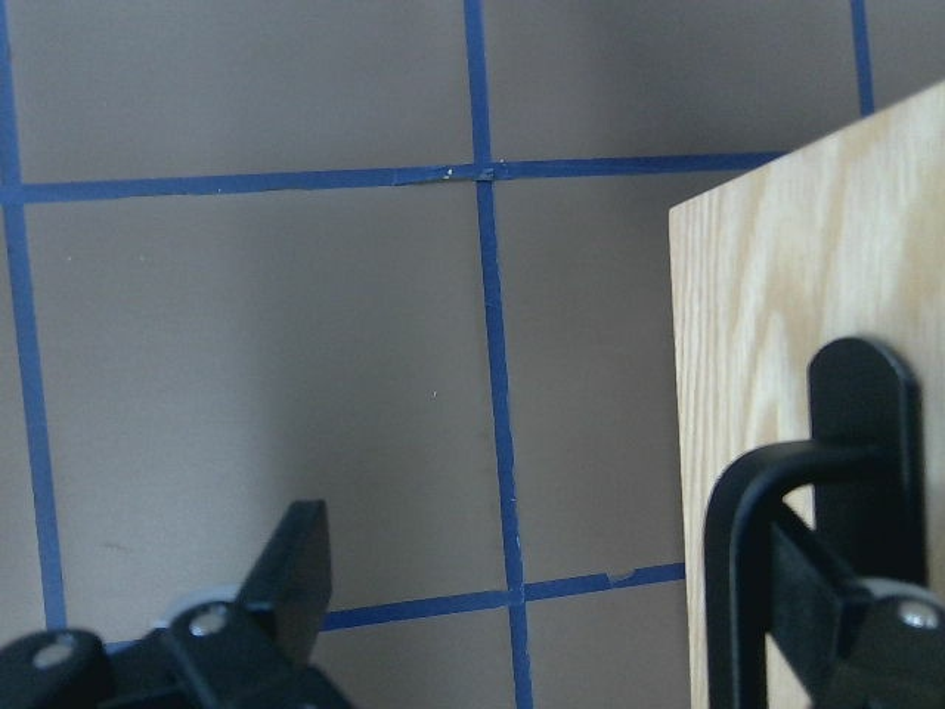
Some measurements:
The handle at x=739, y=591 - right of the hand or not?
Yep.
